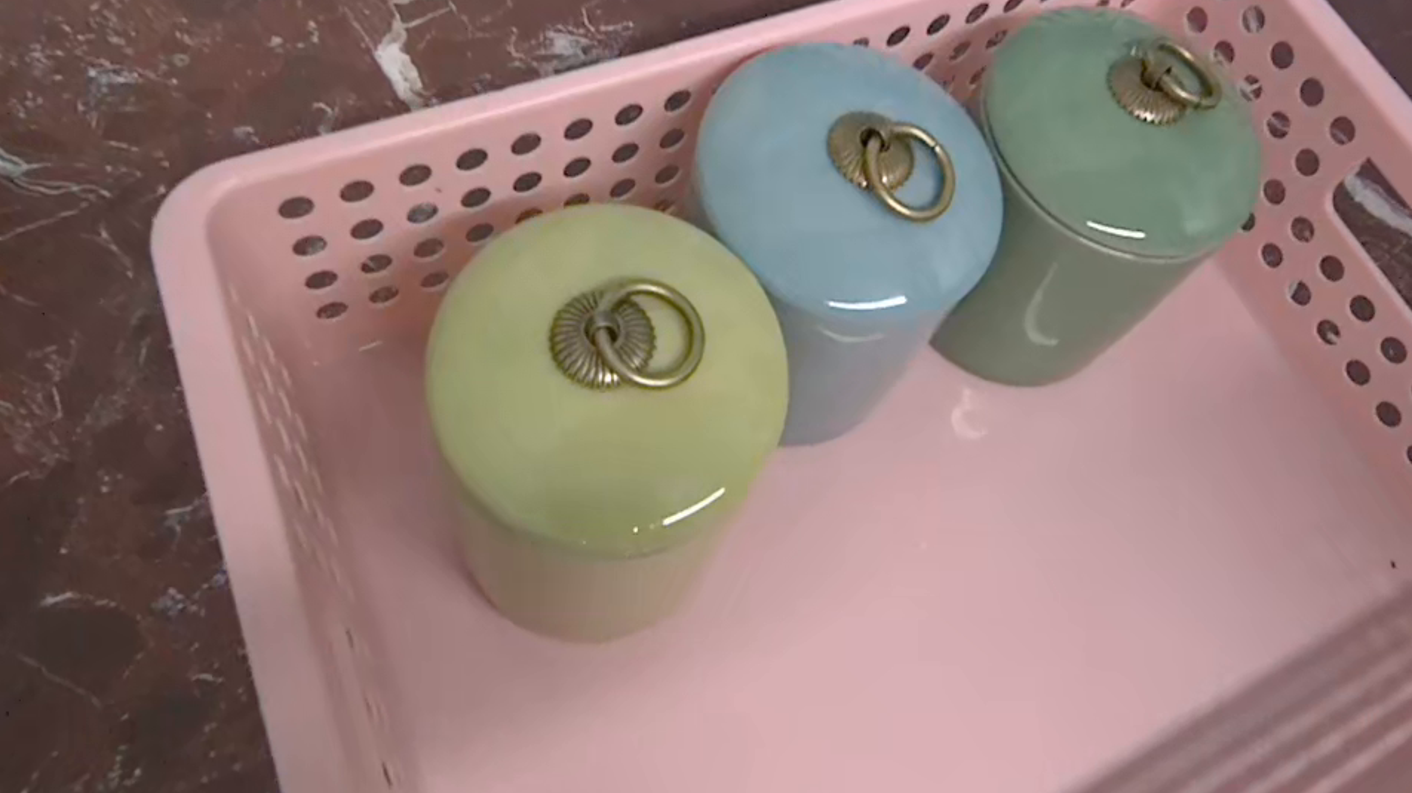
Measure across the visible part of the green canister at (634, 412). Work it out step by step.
Physical size ≈ 7.4 cm
Endpoints: (444, 459), (787, 375)
Size in the image = √((787 - 444)² + (459 - 375)²) = 353 px
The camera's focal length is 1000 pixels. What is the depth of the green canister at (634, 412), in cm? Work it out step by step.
Distance from the camera = focal length × physical size / size in the image = 1000 × 7.4 / 353 = 21.0 cm
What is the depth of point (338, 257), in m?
0.26
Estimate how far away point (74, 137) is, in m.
0.32
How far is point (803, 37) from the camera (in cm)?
27.9
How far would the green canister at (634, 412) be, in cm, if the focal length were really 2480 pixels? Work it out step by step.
Distance from the camera = focal length × physical size / size in the image = 2480 × 7.4 / 353 = 52.0 cm
